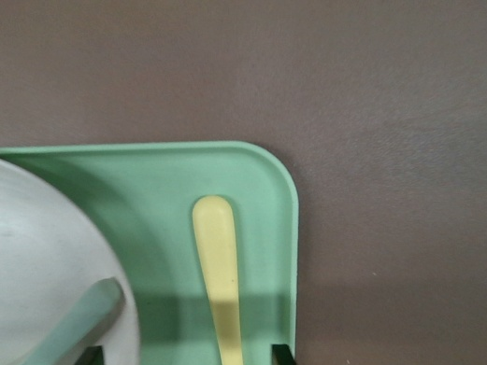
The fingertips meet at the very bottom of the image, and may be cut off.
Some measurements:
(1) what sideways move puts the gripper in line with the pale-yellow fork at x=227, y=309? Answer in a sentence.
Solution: To be in line with the pale-yellow fork at x=227, y=309, the fingertips should slide 20 millimetres to the right.
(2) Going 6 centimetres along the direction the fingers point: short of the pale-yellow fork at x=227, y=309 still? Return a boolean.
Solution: False
